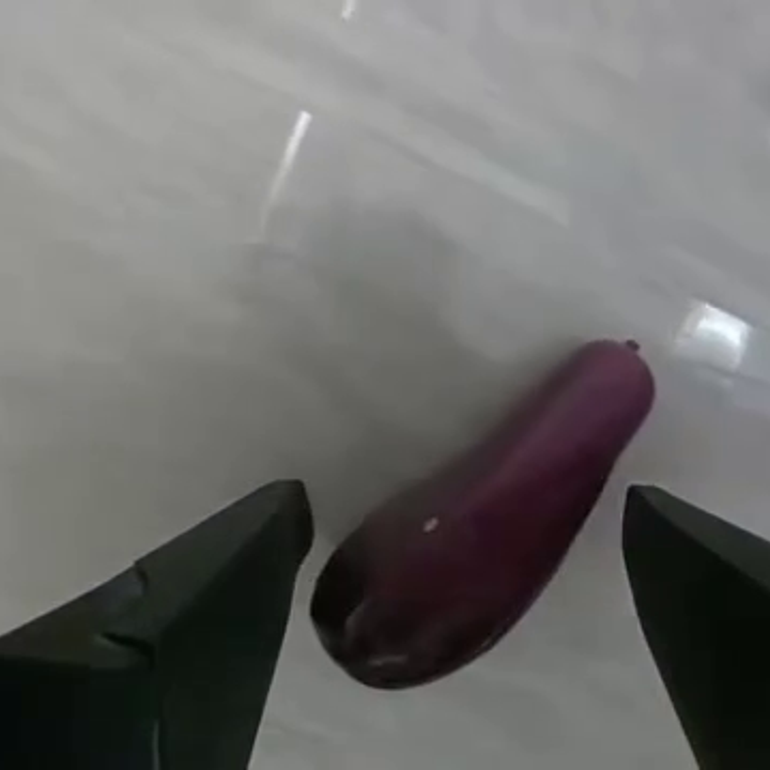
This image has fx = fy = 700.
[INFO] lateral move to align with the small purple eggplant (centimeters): 0.5 left
